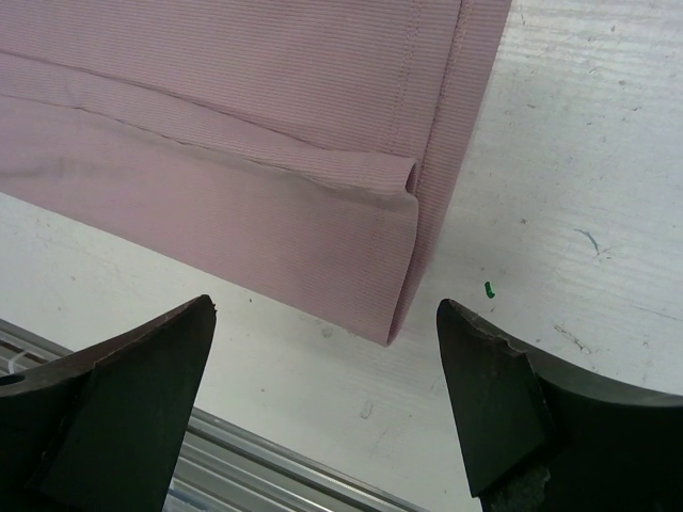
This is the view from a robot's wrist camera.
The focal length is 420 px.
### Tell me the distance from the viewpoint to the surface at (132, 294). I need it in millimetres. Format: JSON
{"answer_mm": 273}

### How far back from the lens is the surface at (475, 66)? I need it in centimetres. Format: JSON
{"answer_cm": 15.8}

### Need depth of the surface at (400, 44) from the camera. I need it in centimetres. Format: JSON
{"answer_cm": 16.4}

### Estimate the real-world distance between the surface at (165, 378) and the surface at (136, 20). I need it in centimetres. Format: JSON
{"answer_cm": 18.1}

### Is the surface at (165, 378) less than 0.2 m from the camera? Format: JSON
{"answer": true}

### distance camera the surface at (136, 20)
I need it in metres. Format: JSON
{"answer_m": 0.200}

